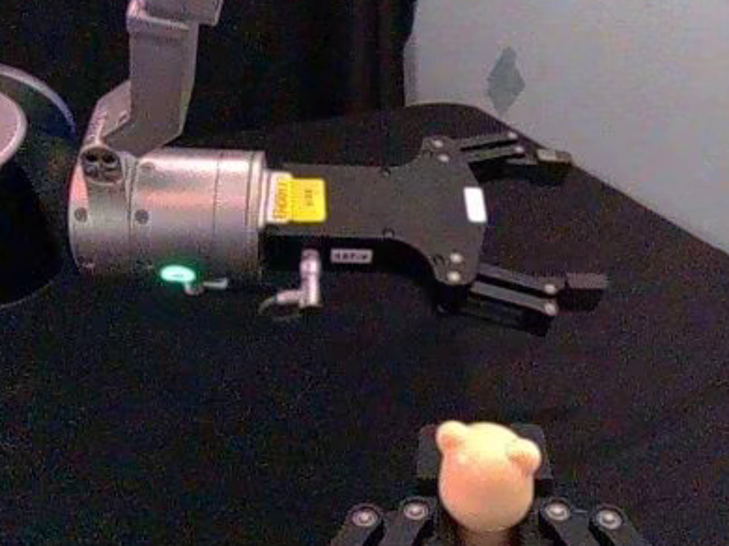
At which pixel can you see the bear-head knob, and how far away, in cm? If something is missing from the image, reply none.
Answer: 486,470, 13.4 cm
Quick check: how far is point 417,296 from point 142,225?
Answer: approx. 23.4 cm
how far apart point 260,389 and point 148,245
Answer: approx. 14.2 cm
